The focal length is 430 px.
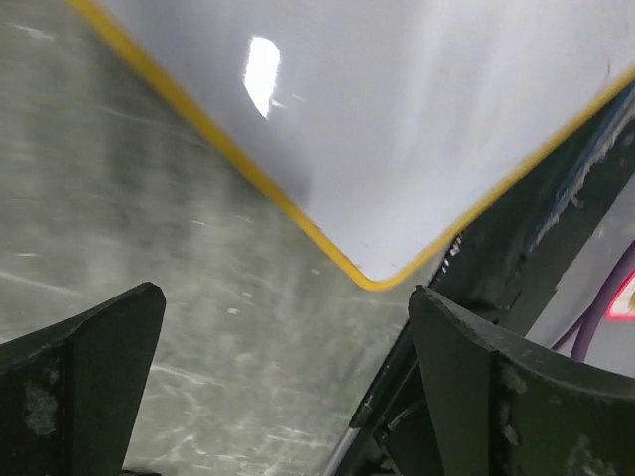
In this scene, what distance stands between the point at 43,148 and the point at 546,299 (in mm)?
329

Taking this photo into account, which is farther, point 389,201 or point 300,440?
point 300,440

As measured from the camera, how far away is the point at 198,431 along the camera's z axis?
0.801ft

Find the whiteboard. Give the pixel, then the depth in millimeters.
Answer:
[399, 110], 185 millimeters

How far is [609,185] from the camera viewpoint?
27.6cm

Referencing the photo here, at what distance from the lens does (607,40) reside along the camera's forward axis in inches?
8.38

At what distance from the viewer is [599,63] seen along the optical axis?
21.9 cm

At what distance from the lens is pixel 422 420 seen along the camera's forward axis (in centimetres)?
28.9

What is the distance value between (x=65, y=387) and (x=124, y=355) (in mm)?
29

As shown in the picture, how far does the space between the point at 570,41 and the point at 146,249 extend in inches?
8.45

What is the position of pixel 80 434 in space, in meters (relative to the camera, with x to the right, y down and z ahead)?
(-0.052, 0.044, 0.092)

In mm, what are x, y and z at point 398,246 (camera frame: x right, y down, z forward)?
(43, 5, 231)

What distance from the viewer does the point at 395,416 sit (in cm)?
29.8

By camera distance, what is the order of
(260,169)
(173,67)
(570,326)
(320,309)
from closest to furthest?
(173,67) < (260,169) < (320,309) < (570,326)

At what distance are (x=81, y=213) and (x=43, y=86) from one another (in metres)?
0.045

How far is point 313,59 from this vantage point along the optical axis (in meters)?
0.156

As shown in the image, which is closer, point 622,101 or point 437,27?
point 437,27

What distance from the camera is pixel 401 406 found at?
11.72 inches
